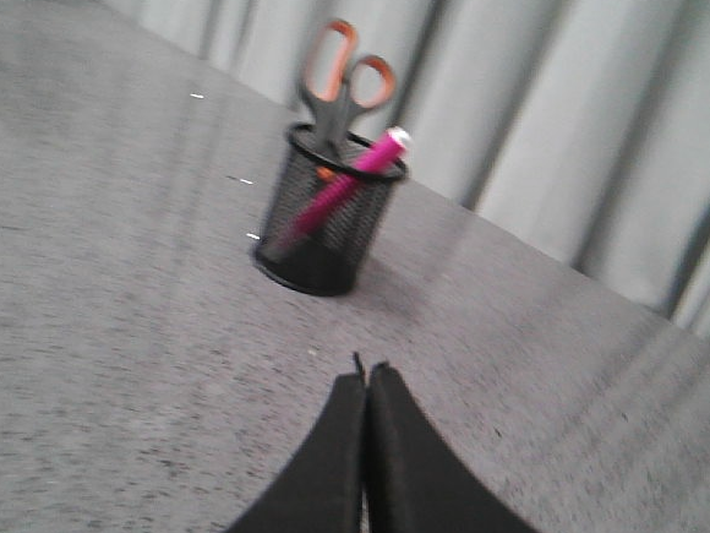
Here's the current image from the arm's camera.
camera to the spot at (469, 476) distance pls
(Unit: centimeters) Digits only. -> 7.7
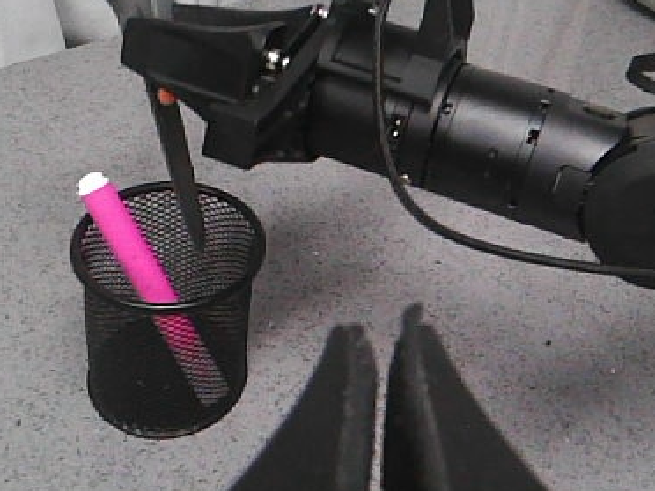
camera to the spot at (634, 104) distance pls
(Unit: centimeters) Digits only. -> 73.7
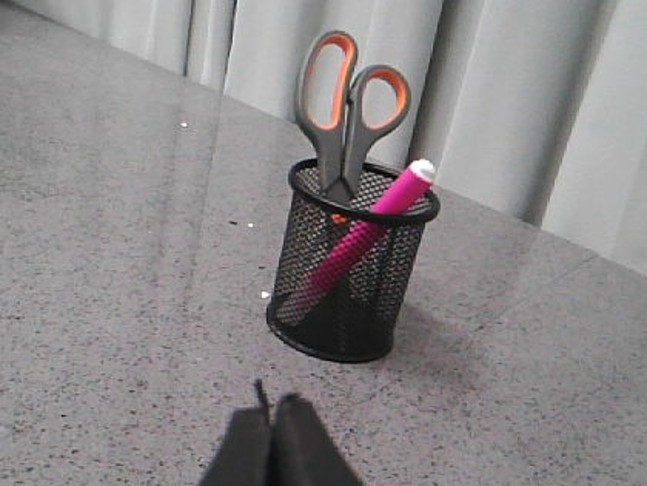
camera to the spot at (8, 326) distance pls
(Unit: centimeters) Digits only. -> 39.5
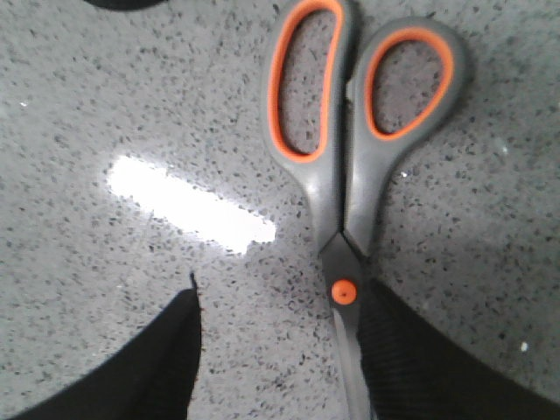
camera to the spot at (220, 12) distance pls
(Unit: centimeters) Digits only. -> 18.5
